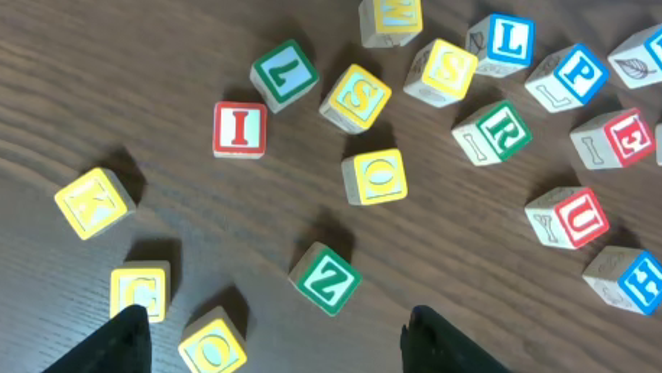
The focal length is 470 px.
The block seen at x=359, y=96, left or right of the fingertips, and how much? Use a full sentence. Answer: Measured sideways from the fingers, the position of the block seen at x=359, y=96 is 5.1 centimeters right.
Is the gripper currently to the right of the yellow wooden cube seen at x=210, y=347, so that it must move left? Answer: yes
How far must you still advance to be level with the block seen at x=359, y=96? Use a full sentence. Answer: The axial distance from the jaws to the block seen at x=359, y=96 is 20.1 centimeters.
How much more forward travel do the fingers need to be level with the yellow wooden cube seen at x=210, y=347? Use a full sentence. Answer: Along the tool axis, the yellow wooden cube seen at x=210, y=347 sits beyond the tool tip by 12.1 centimeters.
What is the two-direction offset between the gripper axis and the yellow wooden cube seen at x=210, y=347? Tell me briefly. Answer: Go 3.5 centimeters left and 13.4 centimeters down.
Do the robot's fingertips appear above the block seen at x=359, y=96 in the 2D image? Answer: No.
